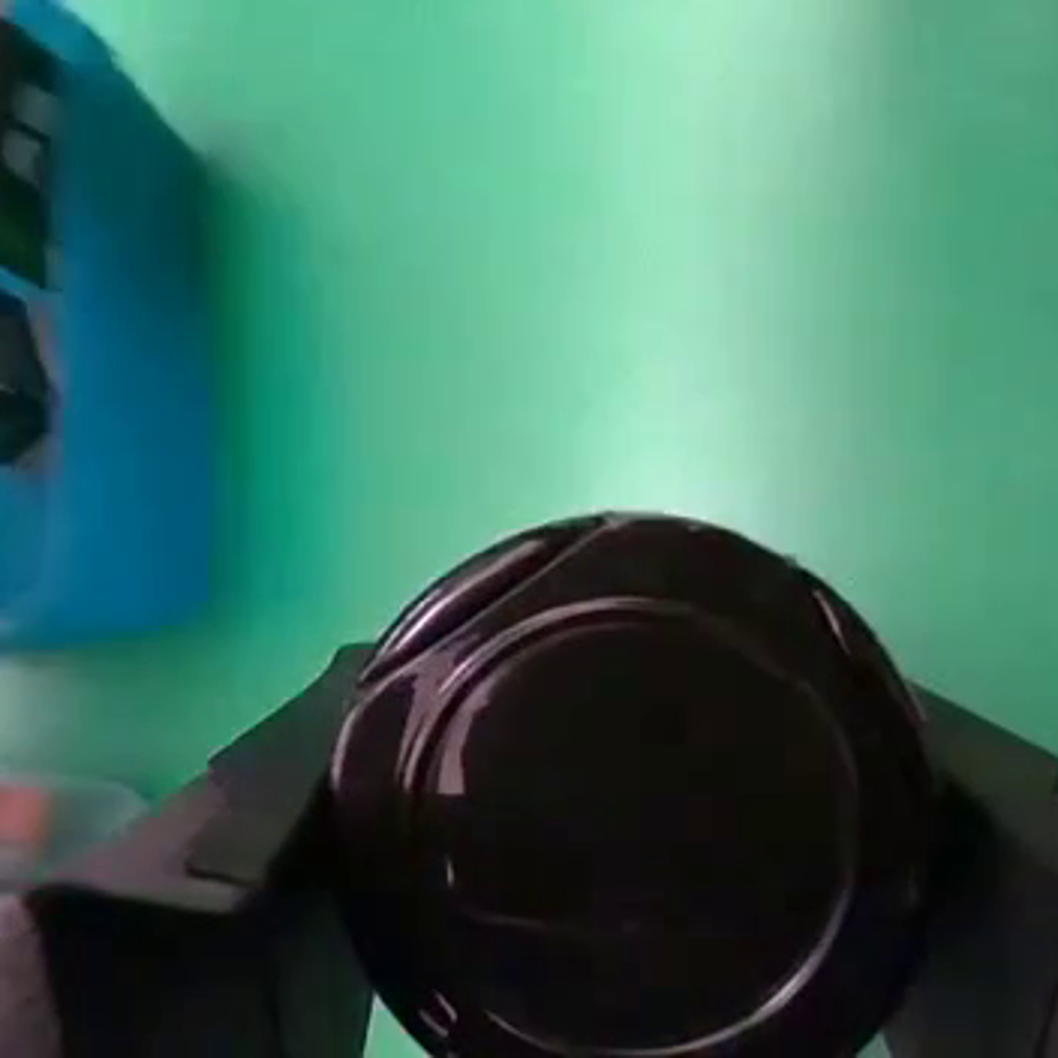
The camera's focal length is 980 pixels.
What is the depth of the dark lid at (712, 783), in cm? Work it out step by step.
True size ~ 4.3 cm
Edge pixels: (335, 787), (930, 782)
Size in the image = sqrt((930 - 335)**2 + (787 - 782)**2) = 595 px
Distance from the camera = focal length * true size / size in the image = 980 * 4.3 / 595 = 7.1 cm
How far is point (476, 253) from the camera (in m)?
0.292
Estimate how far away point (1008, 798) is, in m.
0.069
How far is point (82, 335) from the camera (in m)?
0.256
